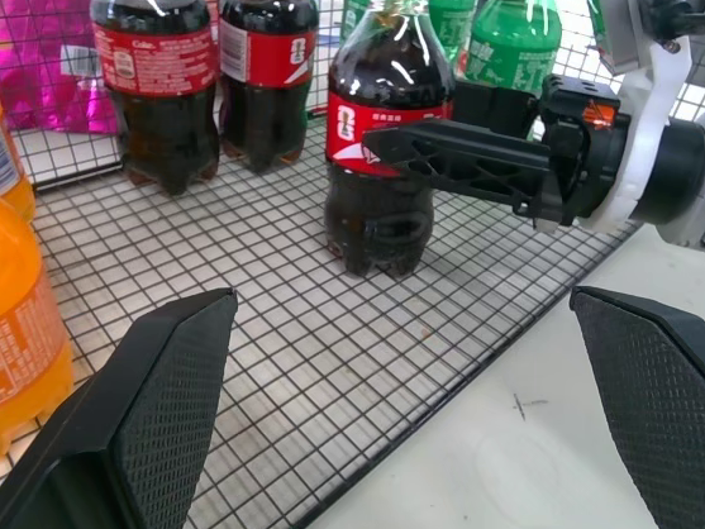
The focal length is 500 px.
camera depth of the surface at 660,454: 75 millimeters.
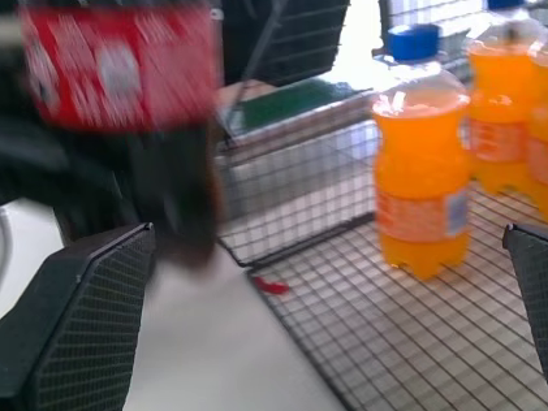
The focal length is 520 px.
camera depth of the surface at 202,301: 377 millimeters.
